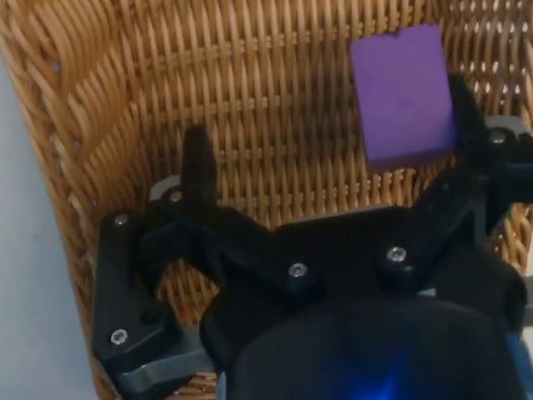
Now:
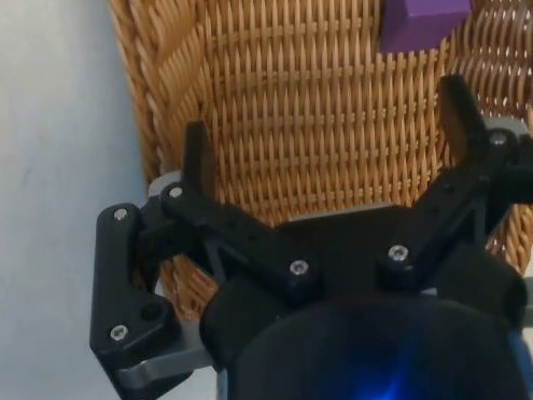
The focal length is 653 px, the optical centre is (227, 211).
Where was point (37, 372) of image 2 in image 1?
out of view
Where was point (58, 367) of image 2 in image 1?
out of view
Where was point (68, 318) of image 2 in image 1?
out of view
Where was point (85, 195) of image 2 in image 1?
[9, 291]
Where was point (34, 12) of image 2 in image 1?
out of view
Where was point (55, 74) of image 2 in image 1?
out of view
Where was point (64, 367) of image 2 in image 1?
out of view
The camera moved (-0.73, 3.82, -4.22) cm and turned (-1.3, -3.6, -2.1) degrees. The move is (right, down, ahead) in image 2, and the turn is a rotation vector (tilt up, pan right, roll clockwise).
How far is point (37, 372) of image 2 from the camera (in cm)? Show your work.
Same point in image 1: out of view, so can't triangulate
Depth ≈ 45.6 cm
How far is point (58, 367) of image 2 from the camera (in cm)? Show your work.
Same point in image 1: out of view, so can't triangulate
Depth ≈ 45.5 cm
